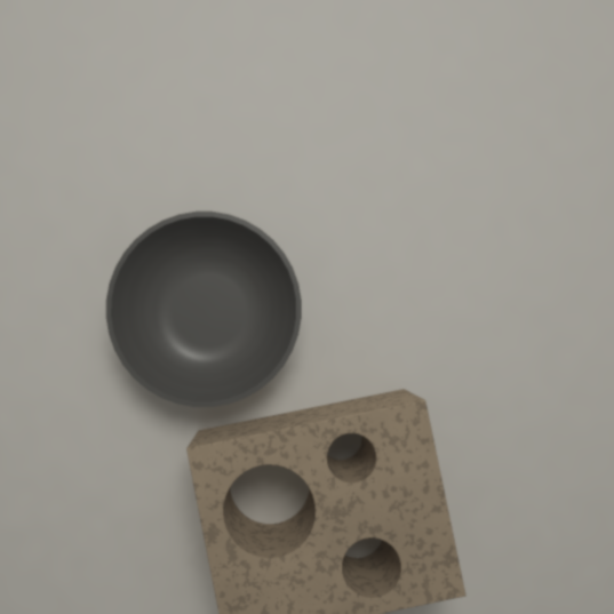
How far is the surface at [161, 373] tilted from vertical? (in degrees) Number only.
35
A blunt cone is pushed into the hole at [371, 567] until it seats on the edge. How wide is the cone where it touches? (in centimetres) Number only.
3.1
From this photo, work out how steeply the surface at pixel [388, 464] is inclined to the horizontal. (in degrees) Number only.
0
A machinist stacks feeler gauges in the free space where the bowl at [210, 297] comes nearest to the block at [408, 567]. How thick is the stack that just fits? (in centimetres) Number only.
1.5
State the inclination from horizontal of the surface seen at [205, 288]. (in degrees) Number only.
0
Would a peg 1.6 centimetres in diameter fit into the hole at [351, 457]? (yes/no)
Yes
